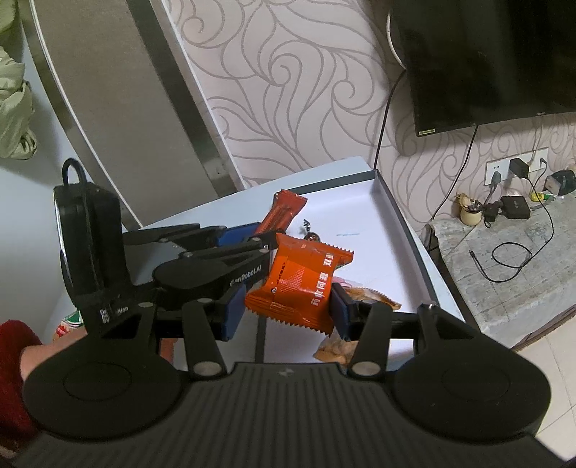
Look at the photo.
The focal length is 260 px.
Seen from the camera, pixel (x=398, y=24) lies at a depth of 0.395 meters.
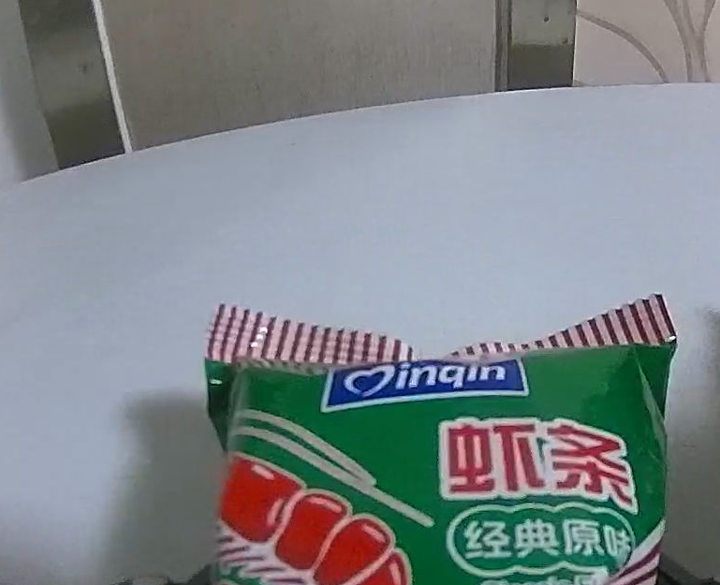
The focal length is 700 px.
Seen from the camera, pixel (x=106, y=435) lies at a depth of 0.211 meters.
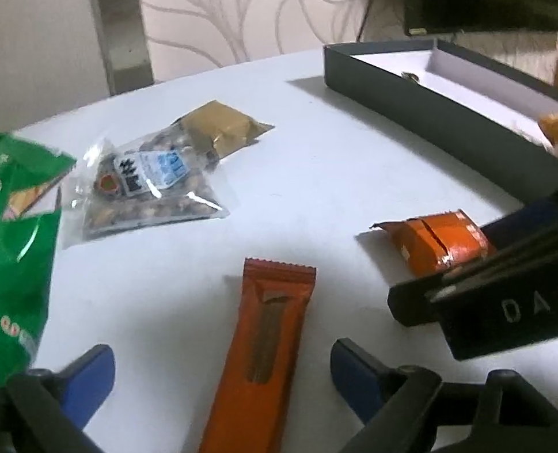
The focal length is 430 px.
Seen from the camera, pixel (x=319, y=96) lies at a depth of 0.403 meters.
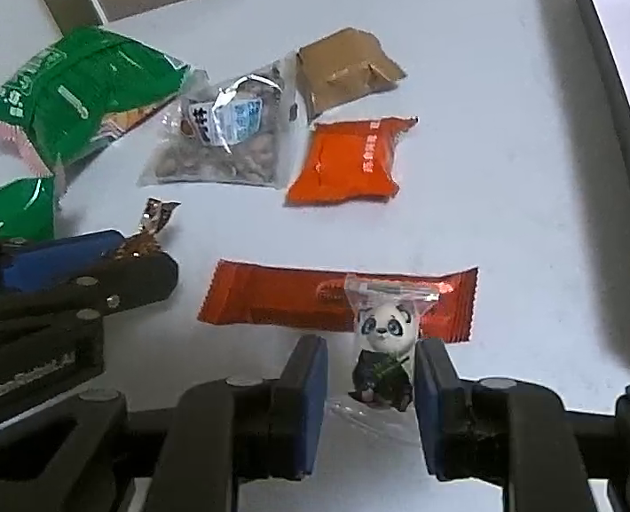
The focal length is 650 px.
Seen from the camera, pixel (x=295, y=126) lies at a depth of 0.375 meters.
